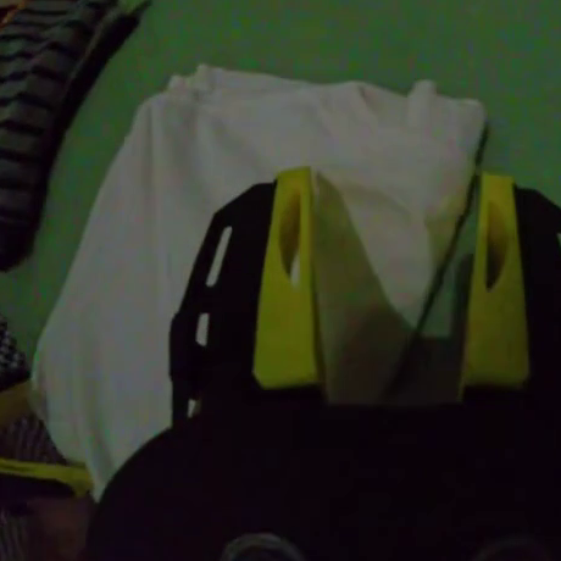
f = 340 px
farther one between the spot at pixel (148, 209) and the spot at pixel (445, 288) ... the spot at pixel (148, 209)
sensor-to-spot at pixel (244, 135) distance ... 0.251 meters
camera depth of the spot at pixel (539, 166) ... 0.146 meters
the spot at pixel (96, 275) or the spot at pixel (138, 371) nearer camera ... the spot at pixel (138, 371)
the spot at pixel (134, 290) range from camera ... 0.290 meters
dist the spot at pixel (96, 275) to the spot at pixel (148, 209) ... 0.088 meters
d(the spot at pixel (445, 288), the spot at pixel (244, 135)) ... 0.183 meters
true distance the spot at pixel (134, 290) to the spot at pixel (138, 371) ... 0.064 meters
